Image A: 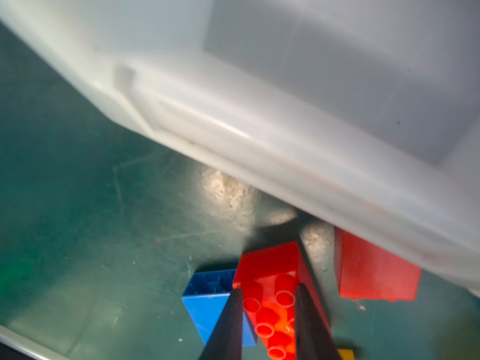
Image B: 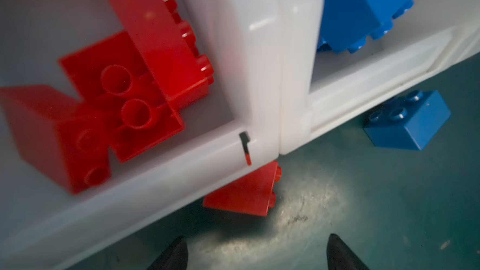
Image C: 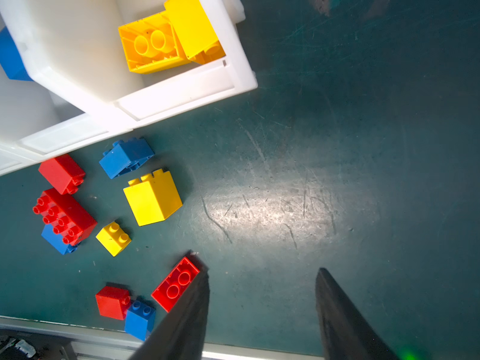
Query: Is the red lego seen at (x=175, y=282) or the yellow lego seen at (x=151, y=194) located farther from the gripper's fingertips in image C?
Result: The red lego.
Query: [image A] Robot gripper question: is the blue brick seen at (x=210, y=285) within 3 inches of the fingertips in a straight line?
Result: Yes.
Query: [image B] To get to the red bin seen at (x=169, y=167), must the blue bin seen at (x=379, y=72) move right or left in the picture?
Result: Left.
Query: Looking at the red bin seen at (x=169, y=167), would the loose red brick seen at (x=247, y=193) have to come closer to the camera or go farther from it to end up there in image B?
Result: Closer.
